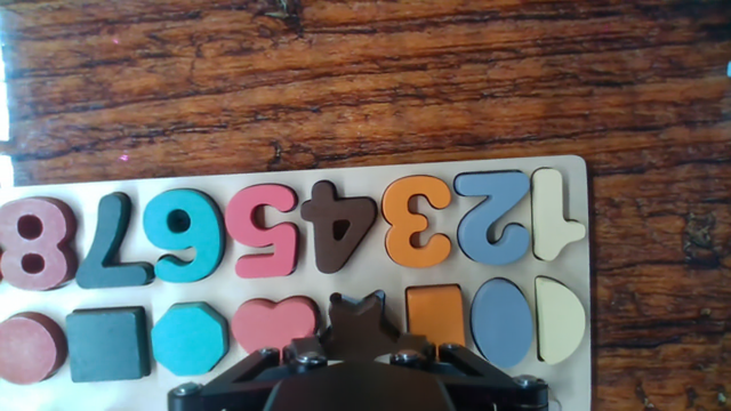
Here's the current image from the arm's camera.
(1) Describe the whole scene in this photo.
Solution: A pale puzzle board rests on a brown wood-grain surface and holds a row of colourful number pieces from 1 to 8, which appear upside down in this view. Next to the numbers is a row of shape pieces, including a heart, a star, an oval and a half circle. Part of a black gripper is visible at the bottom edge.
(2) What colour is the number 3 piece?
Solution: Orange
(3) Work out how far the orange rectangle at <435, 314> is from the camera's viewpoint. Answer in cm. Reply in plain English.
Solution: Its depth is about 24.8 cm.
